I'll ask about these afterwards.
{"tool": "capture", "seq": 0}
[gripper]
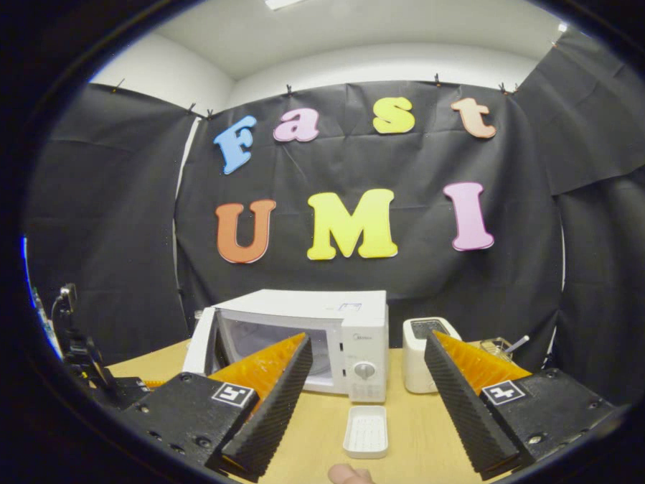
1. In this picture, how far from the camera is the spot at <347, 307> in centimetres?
~50.6 cm
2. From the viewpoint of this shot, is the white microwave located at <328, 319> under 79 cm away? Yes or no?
yes
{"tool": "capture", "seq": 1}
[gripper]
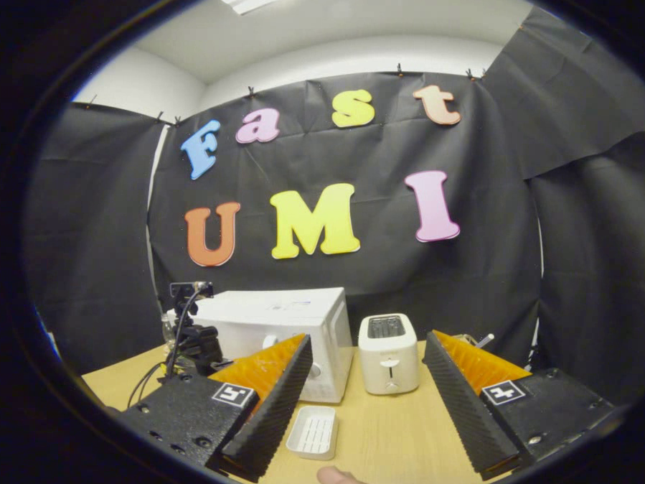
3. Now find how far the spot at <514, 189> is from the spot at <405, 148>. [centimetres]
~48.8 cm
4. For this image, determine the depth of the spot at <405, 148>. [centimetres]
~82.3 cm
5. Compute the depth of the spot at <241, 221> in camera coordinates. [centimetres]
~96.0 cm
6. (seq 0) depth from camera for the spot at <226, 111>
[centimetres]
~107.5 cm
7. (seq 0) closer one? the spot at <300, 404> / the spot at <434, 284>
the spot at <300, 404>
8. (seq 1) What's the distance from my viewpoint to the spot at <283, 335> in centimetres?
~39.8 cm
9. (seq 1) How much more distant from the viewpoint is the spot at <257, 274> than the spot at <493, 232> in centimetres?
~23.3 cm
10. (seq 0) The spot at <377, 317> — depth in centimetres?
~41.4 cm
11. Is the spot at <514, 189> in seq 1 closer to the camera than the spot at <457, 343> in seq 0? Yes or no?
no
